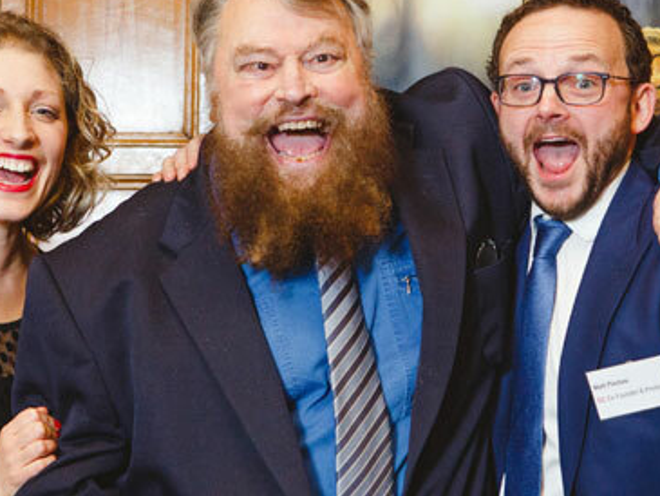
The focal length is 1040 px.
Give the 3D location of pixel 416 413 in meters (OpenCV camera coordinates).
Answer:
(0.15, 0.28, 1.74)

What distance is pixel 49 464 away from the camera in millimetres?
1830

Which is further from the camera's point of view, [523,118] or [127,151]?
[127,151]

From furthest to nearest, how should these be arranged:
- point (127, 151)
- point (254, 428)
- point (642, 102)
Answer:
point (127, 151) → point (642, 102) → point (254, 428)

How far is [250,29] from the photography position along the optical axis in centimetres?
202

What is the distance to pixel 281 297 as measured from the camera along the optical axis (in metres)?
1.90

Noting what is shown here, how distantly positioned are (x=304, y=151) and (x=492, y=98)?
45cm

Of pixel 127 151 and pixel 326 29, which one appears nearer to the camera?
pixel 326 29

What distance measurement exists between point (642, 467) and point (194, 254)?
852 mm

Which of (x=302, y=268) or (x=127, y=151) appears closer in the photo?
(x=302, y=268)

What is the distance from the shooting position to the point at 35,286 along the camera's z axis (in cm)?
186

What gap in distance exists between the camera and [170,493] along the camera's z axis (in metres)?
1.75

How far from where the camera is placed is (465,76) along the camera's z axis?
2.31 meters

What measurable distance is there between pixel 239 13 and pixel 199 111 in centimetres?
144

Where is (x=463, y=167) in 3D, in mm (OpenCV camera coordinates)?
(267, -160, 2079)

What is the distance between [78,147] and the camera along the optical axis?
2.45 meters

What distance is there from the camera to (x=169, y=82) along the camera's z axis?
3.48 metres

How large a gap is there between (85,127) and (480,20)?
5.02ft

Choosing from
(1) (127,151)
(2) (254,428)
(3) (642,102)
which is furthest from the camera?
(1) (127,151)

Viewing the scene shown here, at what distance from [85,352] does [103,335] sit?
41mm

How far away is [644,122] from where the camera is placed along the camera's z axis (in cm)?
201

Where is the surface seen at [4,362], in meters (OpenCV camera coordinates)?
(-0.69, 0.24, 2.19)

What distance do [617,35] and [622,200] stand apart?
322 millimetres
